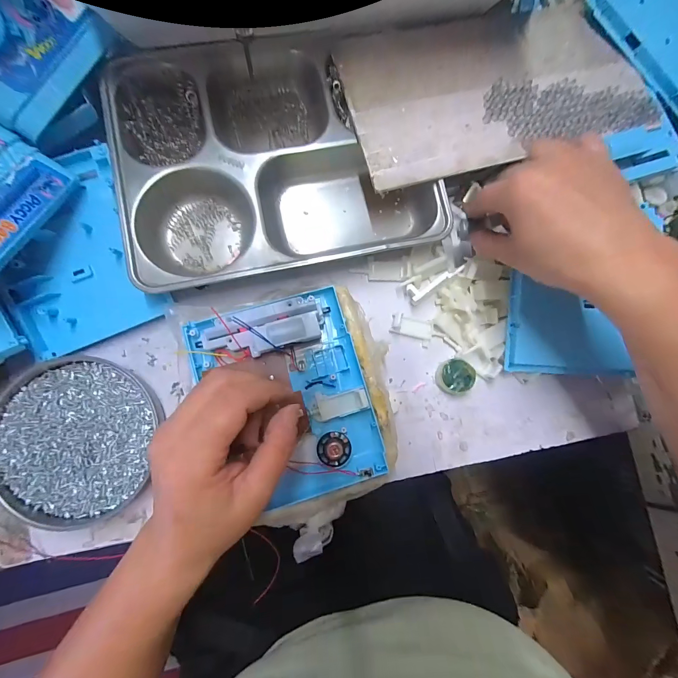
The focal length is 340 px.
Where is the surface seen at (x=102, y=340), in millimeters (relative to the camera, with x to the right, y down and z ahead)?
(-218, 1, 309)

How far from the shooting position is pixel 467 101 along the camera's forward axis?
12.38 inches

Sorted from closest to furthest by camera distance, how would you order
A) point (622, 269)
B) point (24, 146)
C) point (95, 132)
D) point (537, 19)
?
point (622, 269) → point (24, 146) → point (95, 132) → point (537, 19)

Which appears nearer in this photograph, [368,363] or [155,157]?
[368,363]

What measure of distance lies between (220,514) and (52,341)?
237 mm

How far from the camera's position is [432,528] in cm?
38.6

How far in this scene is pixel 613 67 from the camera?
328 millimetres

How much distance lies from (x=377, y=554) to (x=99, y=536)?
0.928 feet

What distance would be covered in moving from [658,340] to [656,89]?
316 millimetres

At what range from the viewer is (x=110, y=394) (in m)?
0.292

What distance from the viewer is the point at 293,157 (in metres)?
0.313

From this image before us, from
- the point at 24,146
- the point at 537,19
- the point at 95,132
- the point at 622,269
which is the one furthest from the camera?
the point at 537,19

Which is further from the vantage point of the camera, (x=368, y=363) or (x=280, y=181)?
(x=280, y=181)

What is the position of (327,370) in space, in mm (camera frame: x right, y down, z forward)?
(-10, 28, 295)

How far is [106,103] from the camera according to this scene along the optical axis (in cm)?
29.2

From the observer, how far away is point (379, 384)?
28.5cm

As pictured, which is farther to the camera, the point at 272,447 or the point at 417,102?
the point at 417,102

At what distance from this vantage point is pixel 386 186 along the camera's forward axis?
298 millimetres

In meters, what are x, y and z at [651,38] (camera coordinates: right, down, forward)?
(0.303, -0.292, 0.325)

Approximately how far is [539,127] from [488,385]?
0.247m

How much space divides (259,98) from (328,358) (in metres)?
0.272

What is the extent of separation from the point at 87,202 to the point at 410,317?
0.318 m

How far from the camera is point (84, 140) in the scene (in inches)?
11.67
